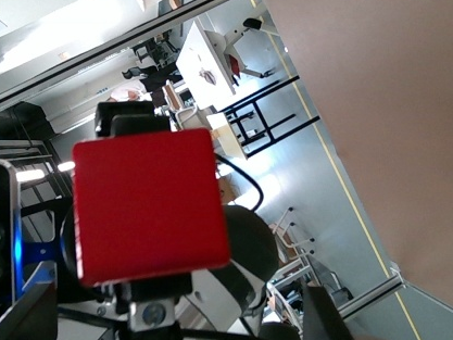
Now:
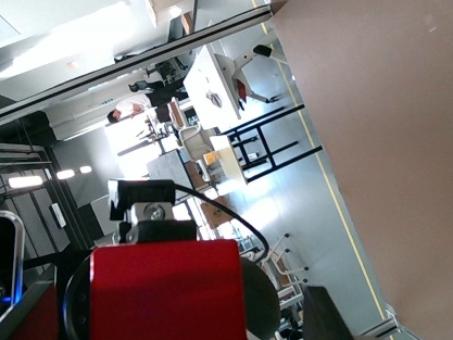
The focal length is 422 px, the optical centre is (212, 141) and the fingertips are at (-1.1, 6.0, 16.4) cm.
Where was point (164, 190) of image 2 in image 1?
[144, 109]
